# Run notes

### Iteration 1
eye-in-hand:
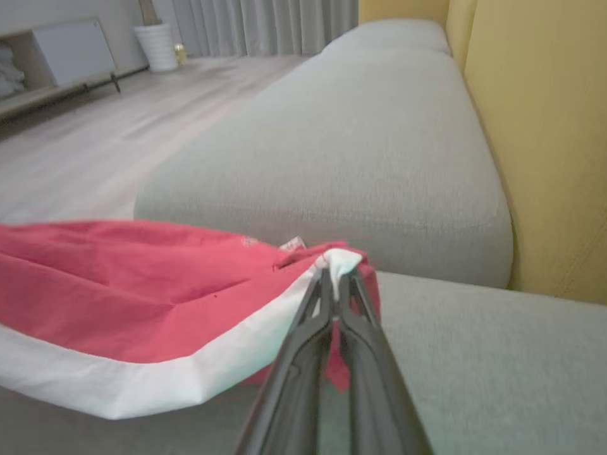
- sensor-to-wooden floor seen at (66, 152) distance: 161.2 centimeters

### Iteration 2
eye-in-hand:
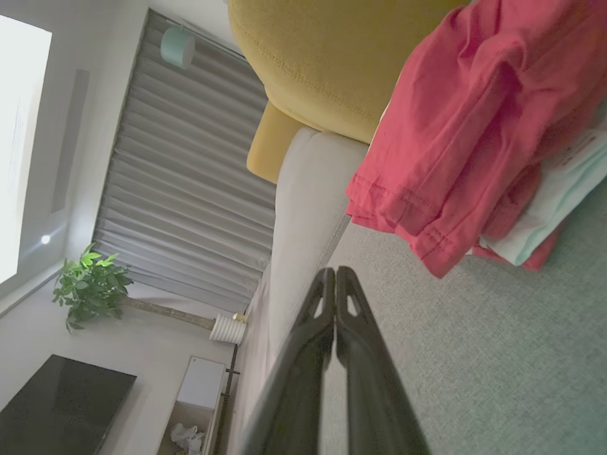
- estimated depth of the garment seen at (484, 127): 13.1 centimeters

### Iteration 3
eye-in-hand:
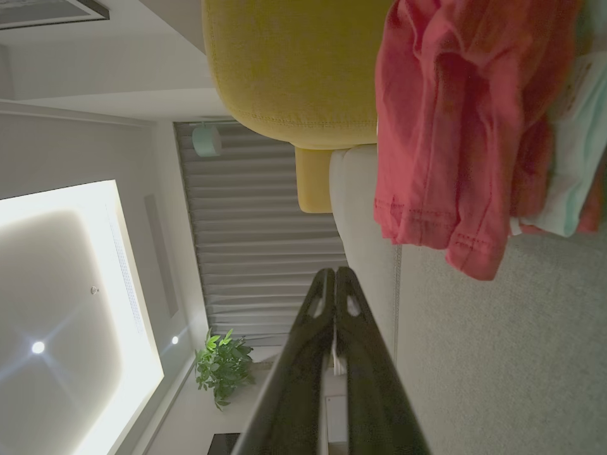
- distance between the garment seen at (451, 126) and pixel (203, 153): 355.2 centimeters
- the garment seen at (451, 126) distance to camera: 12.2 centimeters
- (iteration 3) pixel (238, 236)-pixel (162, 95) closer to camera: pixel (162, 95)
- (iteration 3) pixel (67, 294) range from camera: 238.0 centimeters
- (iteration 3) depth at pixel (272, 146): 381.0 centimeters
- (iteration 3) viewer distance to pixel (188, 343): 412.3 centimeters
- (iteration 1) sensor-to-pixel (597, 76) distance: 26.9 centimeters
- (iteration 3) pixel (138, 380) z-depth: 301.6 centimeters
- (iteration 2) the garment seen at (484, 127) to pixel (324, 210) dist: 57.7 centimeters
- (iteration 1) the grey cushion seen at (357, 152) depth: 45.8 centimeters
